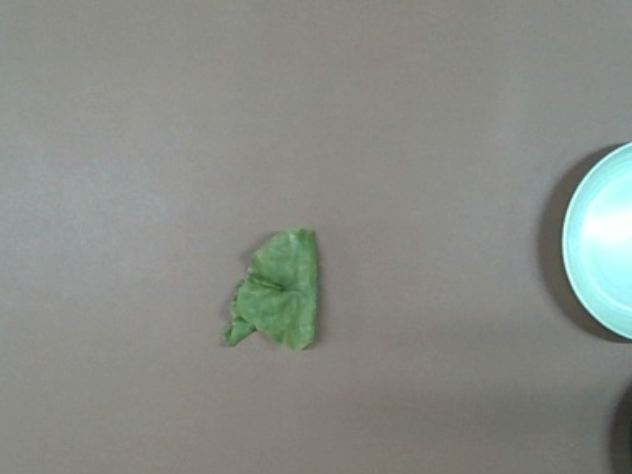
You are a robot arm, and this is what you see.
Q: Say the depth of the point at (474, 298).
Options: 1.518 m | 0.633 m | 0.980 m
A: 0.633 m
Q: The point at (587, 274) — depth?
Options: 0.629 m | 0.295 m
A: 0.629 m
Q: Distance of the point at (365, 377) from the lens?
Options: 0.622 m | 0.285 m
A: 0.622 m
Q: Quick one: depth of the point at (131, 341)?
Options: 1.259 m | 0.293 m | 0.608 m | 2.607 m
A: 0.608 m
